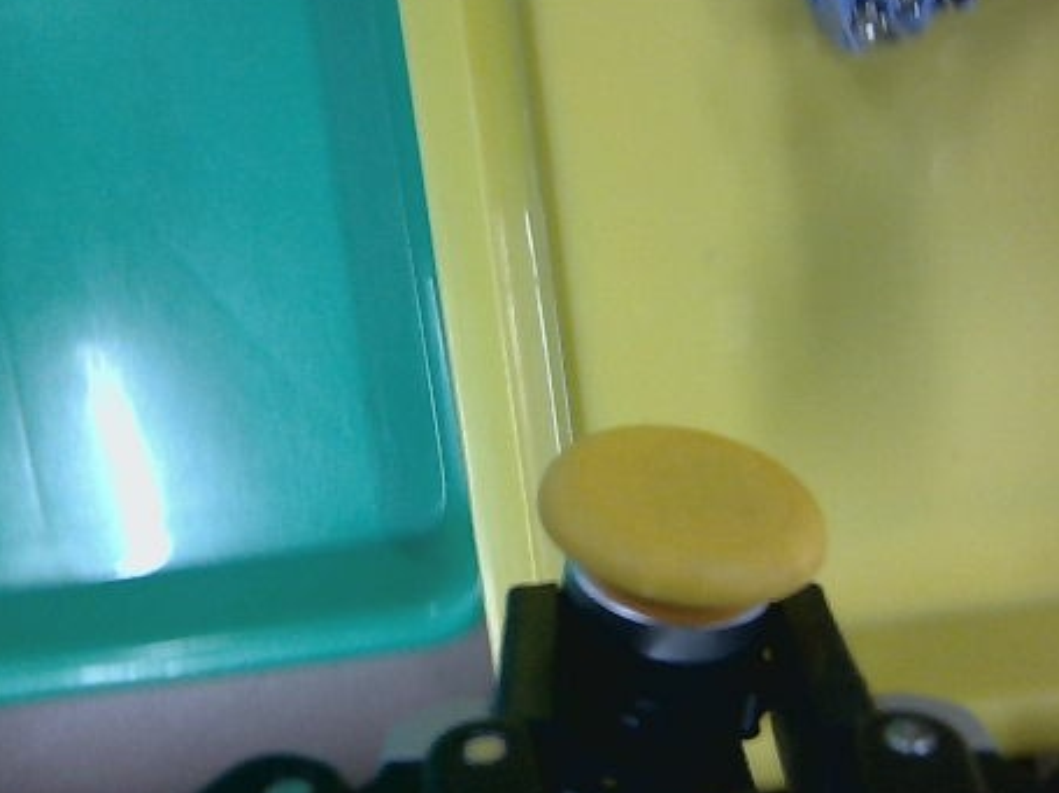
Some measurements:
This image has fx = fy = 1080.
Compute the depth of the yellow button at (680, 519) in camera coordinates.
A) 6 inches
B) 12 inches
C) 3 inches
A
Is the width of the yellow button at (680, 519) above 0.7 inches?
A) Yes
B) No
A
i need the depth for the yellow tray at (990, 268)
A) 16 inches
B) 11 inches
B
